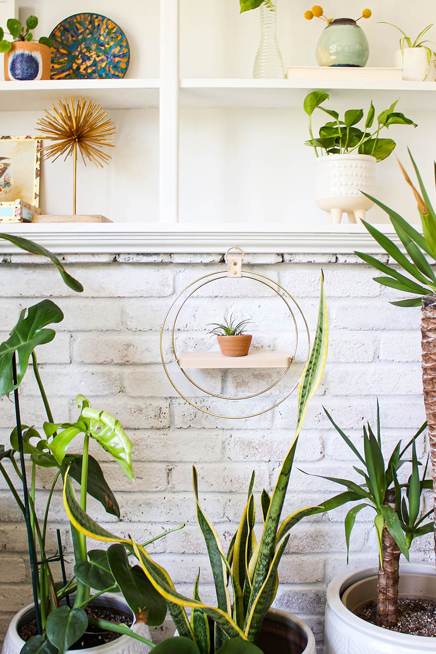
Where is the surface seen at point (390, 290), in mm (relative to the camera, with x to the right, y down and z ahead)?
(329, -70, 1140)

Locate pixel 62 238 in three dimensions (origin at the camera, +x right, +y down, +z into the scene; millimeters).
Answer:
(-282, -160, 1073)

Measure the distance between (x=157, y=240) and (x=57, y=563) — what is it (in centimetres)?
67

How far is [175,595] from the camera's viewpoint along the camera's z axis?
0.71 meters

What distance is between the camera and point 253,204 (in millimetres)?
1244

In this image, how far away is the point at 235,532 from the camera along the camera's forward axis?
116cm

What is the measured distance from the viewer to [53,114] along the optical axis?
1243 millimetres

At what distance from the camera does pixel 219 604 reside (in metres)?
0.88

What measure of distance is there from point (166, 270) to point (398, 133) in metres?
0.57

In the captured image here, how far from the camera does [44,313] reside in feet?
2.82

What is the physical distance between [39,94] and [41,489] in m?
0.77

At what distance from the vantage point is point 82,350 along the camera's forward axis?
1137 millimetres

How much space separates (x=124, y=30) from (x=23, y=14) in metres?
0.21

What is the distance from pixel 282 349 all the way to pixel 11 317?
1.72ft

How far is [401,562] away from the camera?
3.76ft

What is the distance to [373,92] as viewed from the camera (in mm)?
1164

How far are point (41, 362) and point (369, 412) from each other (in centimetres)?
64

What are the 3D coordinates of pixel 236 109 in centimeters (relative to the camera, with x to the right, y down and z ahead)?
(4, -45, 125)
